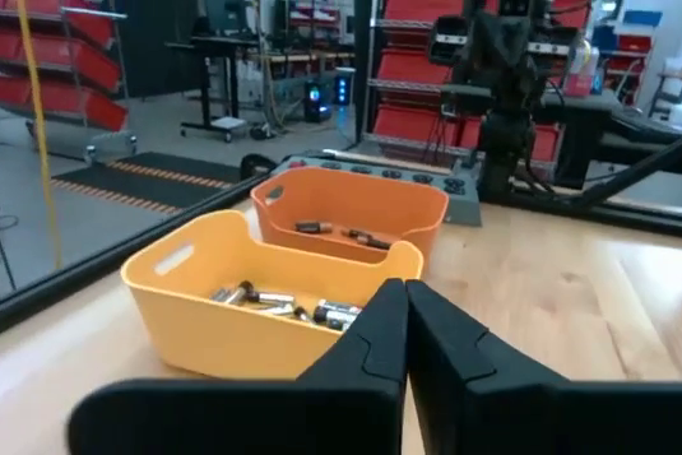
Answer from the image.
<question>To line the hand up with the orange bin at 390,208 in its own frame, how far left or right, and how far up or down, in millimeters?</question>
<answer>The gripper should go 14 mm to the right and 99 mm down.</answer>
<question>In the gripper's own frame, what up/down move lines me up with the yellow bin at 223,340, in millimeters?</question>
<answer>It's 106 mm down in the gripper's frame.</answer>
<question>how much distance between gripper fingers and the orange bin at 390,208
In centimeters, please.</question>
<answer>The orange bin at 390,208 is 42 cm away.</answer>
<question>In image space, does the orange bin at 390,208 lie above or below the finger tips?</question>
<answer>The orange bin at 390,208 appears above the finger tips in the picture.</answer>
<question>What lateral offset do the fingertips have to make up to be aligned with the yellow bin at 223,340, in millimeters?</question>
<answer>About 108 mm to the left.</answer>
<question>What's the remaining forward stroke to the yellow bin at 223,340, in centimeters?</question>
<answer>Roughly 13 cm ahead of the tips.</answer>
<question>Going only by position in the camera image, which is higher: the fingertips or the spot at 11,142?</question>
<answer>The spot at 11,142 is higher in the camera image.</answer>
